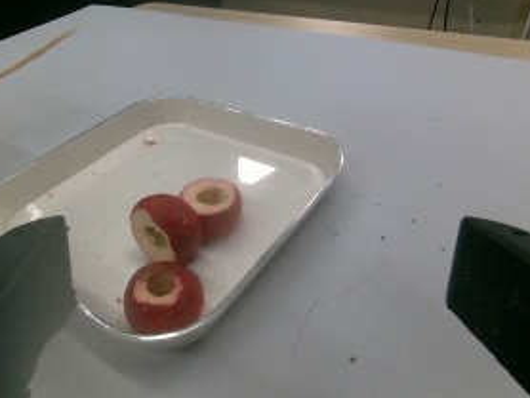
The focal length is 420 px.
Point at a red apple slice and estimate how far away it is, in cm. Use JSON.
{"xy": [163, 299], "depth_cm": 14.7}
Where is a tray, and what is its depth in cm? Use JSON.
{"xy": [178, 139], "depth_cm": 26.6}
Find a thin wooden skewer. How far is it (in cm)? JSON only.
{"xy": [48, 46], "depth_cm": 45.6}
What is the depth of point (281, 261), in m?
0.182
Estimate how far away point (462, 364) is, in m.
0.138
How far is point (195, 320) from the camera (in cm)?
14.9
